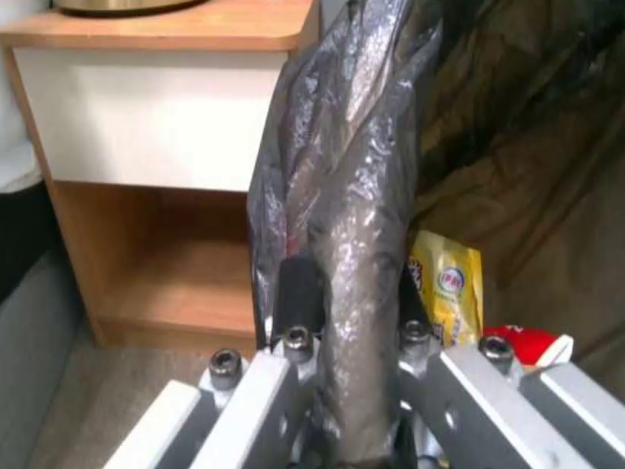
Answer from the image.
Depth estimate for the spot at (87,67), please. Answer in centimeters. 44.2
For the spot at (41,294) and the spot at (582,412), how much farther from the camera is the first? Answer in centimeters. 44.8
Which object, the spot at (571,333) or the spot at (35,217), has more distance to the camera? spot at (35,217)
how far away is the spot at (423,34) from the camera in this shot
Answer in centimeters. 11.6
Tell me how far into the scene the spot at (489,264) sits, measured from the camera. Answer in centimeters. 25.2
